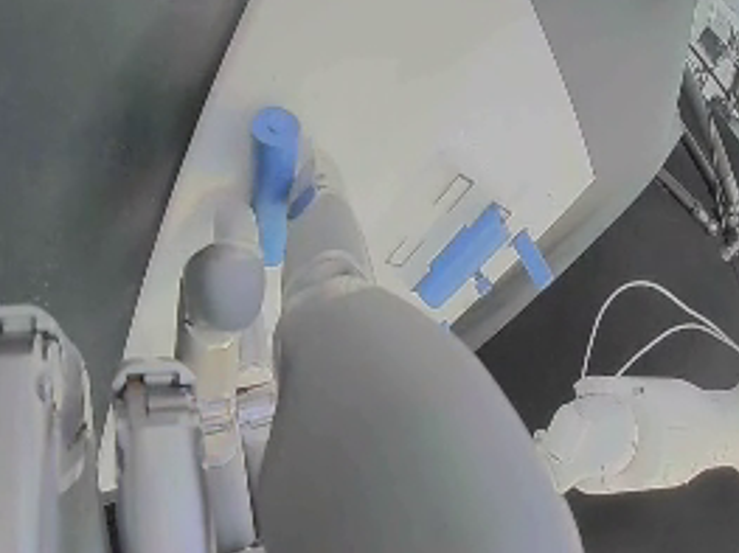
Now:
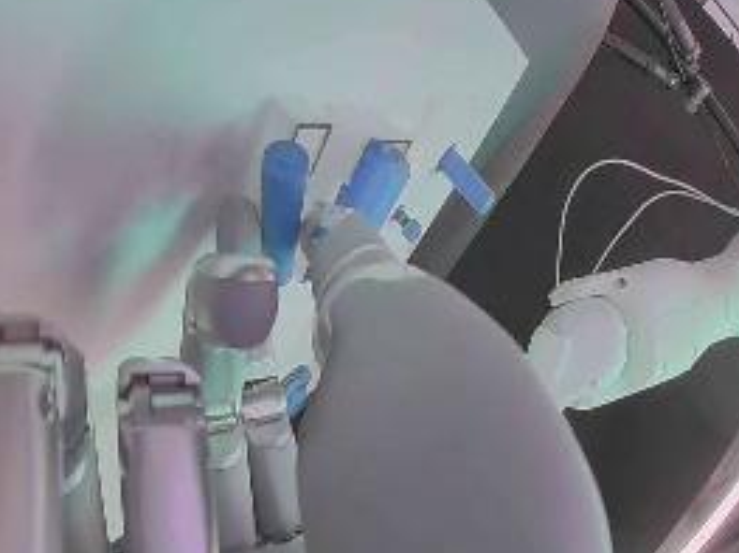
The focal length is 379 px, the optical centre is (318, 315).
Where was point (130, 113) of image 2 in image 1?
[379, 124]
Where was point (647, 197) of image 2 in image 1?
[673, 324]
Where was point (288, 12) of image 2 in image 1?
[472, 99]
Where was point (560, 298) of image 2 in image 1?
[584, 389]
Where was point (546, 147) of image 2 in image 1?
[592, 256]
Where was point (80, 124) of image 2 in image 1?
[355, 116]
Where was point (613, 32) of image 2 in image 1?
[668, 170]
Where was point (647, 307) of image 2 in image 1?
[658, 416]
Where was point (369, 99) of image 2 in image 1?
[490, 172]
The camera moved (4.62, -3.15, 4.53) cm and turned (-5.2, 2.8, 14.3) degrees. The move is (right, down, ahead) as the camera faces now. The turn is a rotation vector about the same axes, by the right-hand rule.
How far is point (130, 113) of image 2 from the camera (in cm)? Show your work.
In image 1: (379, 124)
Lens distortion: too large to triangulate
Estimated depth ≈ 8.2 cm
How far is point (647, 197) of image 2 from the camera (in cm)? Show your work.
In image 1: (673, 324)
Lens distortion: too large to triangulate
Estimated depth ≈ 51.2 cm
